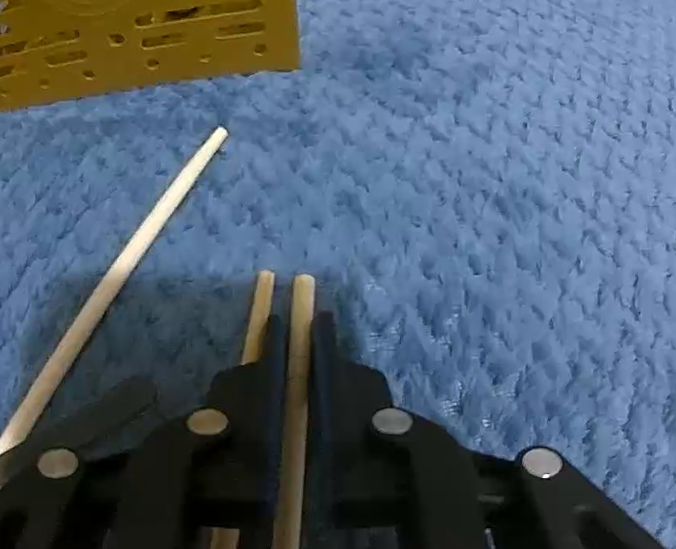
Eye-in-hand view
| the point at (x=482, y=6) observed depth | 21.8 centimetres. |
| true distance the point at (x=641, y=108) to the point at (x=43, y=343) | 25.2 centimetres. |
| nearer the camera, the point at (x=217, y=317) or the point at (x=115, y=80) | The point at (x=217, y=317). |
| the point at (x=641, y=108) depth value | 18.2 centimetres. |
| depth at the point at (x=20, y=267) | 13.8 centimetres. |
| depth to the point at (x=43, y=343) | 12.6 centimetres. |
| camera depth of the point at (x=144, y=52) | 16.7 centimetres. |
